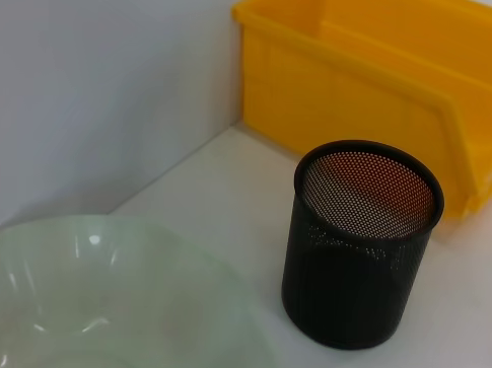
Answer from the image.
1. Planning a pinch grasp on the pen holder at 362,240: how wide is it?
76 mm
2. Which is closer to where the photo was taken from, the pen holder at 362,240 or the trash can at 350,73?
the pen holder
